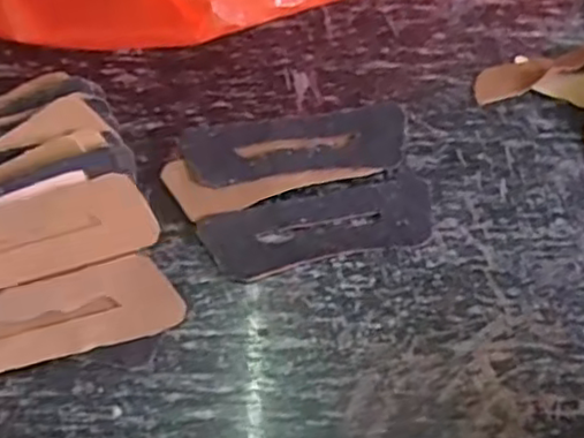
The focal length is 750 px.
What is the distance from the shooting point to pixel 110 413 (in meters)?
0.346

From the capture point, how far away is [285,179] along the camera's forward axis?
1.311 feet

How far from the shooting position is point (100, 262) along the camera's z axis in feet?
1.176

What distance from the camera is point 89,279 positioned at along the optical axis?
0.356 m

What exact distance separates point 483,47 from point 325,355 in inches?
8.82

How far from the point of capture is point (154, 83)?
1.449ft

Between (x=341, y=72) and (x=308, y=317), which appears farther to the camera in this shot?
(x=341, y=72)

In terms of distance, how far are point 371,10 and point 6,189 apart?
25.1 centimetres

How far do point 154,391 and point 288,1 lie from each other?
0.196 m

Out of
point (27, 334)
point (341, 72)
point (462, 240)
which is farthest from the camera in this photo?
point (341, 72)

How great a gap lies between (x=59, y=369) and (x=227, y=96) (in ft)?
0.595

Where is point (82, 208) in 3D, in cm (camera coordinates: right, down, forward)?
(-10.0, -0.5, 35.9)

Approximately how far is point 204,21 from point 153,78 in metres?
0.093

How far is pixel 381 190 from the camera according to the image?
0.404 meters

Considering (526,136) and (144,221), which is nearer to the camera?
(144,221)

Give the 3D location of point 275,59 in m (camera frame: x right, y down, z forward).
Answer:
(-0.010, -0.097, 0.455)

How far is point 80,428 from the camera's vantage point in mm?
342

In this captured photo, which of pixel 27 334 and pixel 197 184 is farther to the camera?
pixel 197 184

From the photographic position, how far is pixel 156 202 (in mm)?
399

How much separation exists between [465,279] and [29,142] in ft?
0.766

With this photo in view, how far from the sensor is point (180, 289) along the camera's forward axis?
0.376 meters

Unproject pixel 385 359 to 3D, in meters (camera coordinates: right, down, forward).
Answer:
(0.045, 0.067, 0.361)

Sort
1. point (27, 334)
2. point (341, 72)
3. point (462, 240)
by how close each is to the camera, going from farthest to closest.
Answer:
point (341, 72) → point (462, 240) → point (27, 334)
